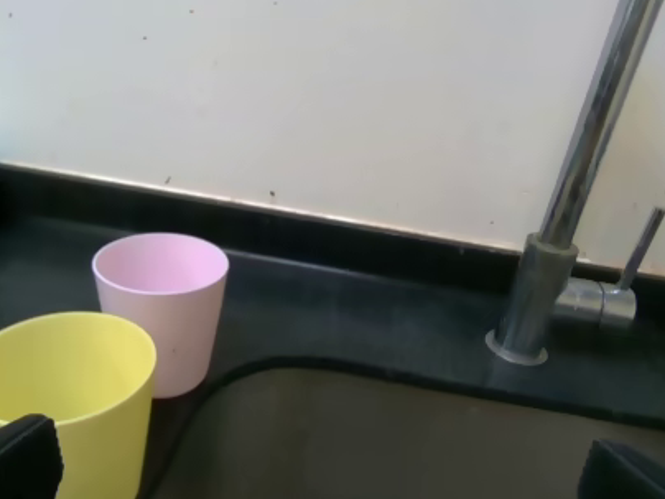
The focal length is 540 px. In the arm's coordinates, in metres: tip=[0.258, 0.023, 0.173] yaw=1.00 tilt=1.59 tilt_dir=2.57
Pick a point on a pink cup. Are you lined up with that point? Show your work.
Pink cup: pixel (162, 308)
Going straight down, the gripper lands: below the image
Gap right in the image: about -0.079 m
Gap up in the image: about 0.174 m
Image right, in the arm's axes = (cos(yaw), sin(yaw)) = (cos(1.00), sin(1.00)) = (0.540, 0.841)
Image up, in the arm's axes = (-sin(yaw), cos(yaw)) = (-0.841, 0.540)
Move = gap right * image right + gap up * image up = -0.079 * (0.540, 0.841) + 0.174 * (-0.841, 0.540) = (-0.189, 0.028) m
Target = tip + move = (0.258, 0.023) + (-0.189, 0.028) = (0.069, 0.051) m
Distance to move = sqrt((-0.189)^2 + 0.028^2) = 0.191 m
Lined up (within 0.02 m)? 0.191 >= 0.02, so no
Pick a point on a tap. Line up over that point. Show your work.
Tap: pixel (586, 162)
Going straight down, the gripper lands: below the image
Gap right in the image: about 0.168 m
Gap up in the image: about 0.268 m
Image right, in the arm's axes = (cos(yaw), sin(yaw)) = (cos(1.00), sin(1.00)) = (0.540, 0.841)
Image up, in the arm's axes = (-sin(yaw), cos(yaw)) = (-0.841, 0.540)
Move = gap right * image right + gap up * image up = 0.168 * (0.540, 0.841) + 0.268 * (-0.841, 0.540) = (-0.135, 0.286) m
Target = tip + move = (0.258, 0.023) + (-0.135, 0.286) = (0.123, 0.309) m
Distance to move = sqrt((-0.135)^2 + 0.286^2) = 0.316 m
Lined up before moving (within 0.02 m)? 0.316 >= 0.02, so no
